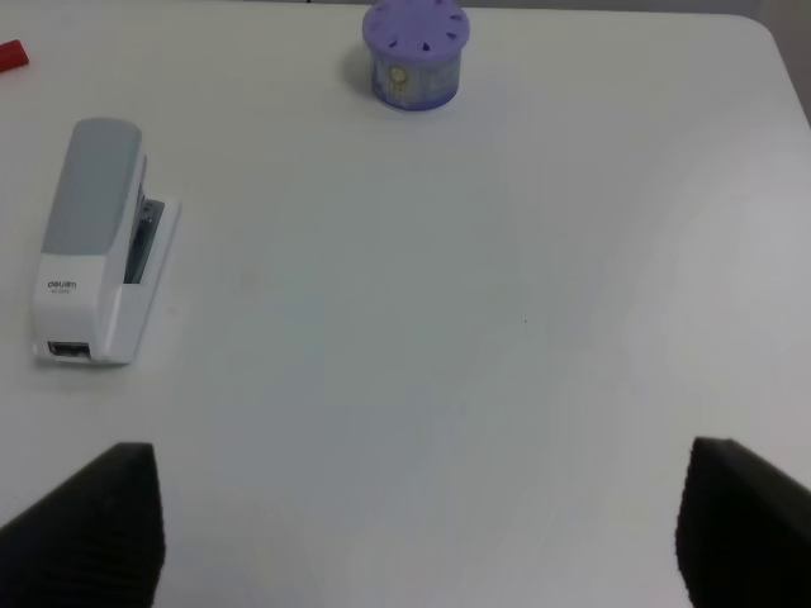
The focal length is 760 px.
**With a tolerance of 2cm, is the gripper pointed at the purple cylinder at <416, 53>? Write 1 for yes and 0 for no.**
0

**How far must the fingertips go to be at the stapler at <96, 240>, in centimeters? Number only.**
33.3

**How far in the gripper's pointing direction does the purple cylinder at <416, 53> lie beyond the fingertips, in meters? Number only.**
0.438

